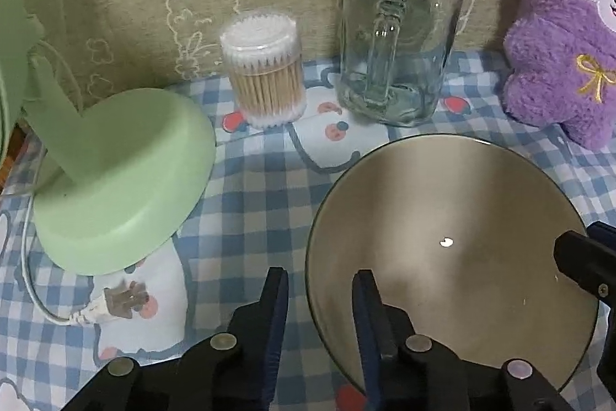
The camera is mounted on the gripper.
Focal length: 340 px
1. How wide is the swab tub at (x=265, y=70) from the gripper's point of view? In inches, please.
2.0 inches.
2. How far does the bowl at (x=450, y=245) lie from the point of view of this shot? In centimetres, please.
15.6 centimetres.
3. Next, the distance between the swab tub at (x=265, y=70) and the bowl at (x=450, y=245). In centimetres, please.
15.3 centimetres.
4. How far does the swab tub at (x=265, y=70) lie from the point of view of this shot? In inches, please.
8.2 inches.
